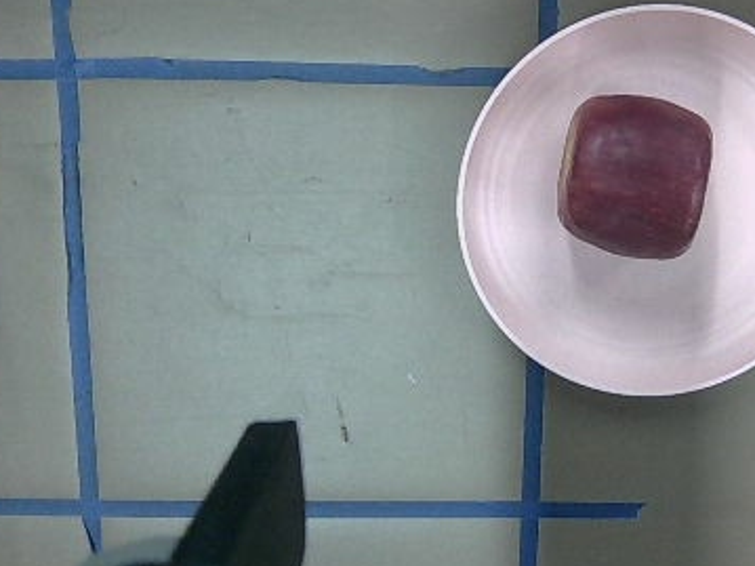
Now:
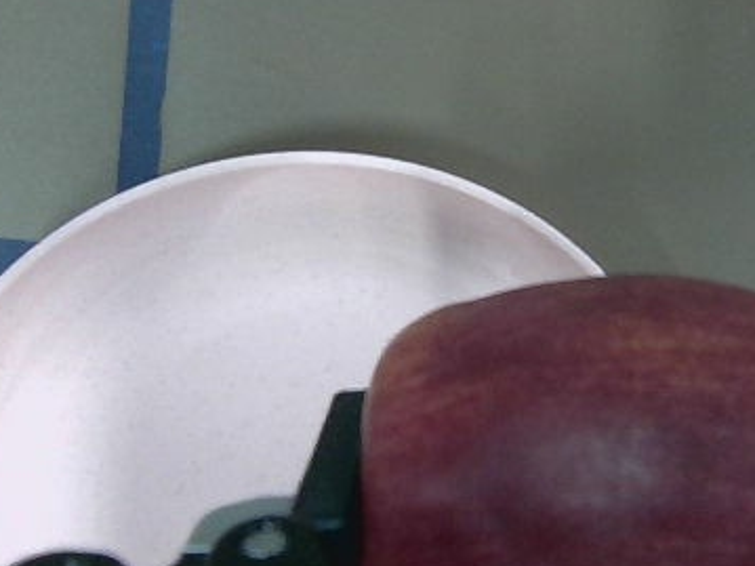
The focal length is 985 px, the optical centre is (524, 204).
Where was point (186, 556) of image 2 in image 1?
on the gripper
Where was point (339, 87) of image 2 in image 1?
out of view
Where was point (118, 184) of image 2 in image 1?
[539, 35]
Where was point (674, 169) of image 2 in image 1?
out of view
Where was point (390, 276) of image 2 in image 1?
[681, 72]
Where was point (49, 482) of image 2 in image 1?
[516, 188]
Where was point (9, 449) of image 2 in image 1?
[499, 170]
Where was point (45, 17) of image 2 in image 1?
out of view
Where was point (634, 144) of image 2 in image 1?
out of view
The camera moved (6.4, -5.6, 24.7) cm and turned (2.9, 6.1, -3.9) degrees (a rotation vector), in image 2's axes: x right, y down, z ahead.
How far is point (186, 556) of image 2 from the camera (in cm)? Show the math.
In image 1: it moves with the camera, so can't triangulate
Estimated depth ≈ 10.6 cm
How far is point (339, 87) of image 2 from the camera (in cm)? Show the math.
In image 1: out of view, so can't triangulate
Estimated depth ≈ 25.4 cm
